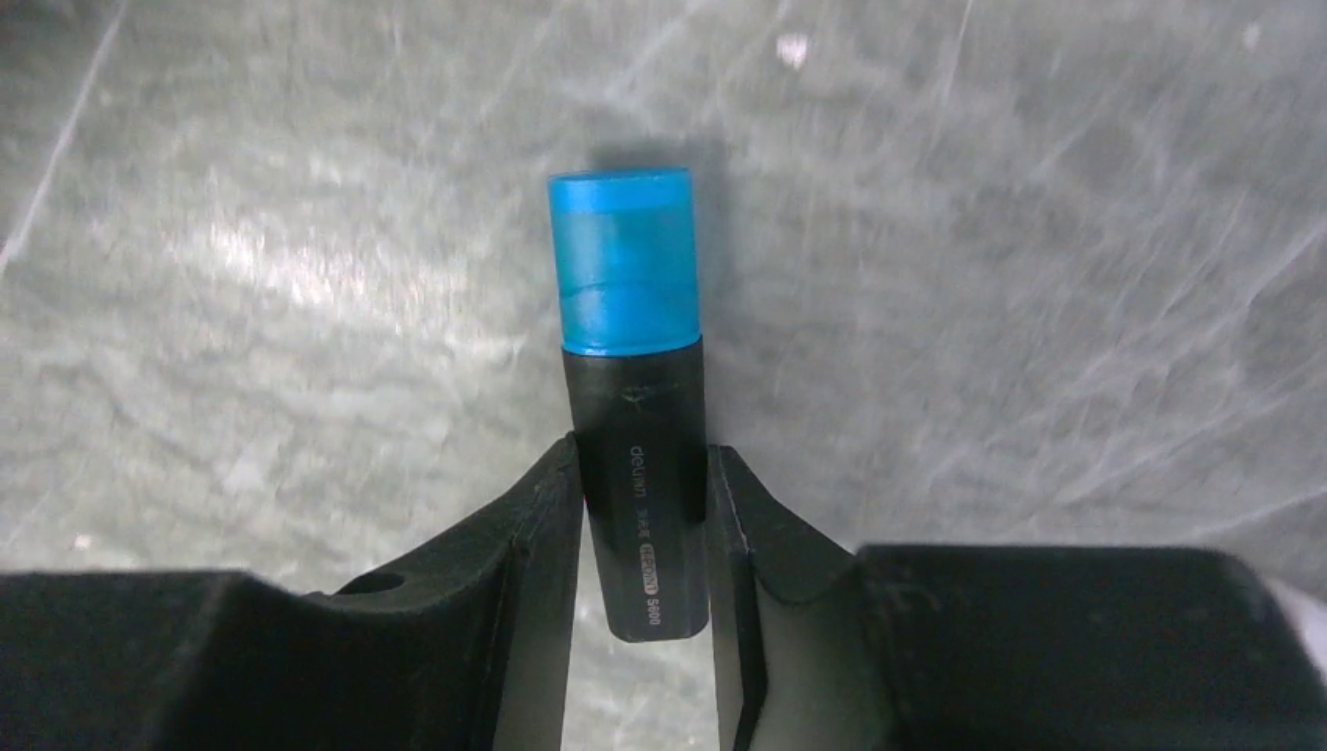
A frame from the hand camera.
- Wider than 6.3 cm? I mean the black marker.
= No
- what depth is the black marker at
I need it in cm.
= 11.8
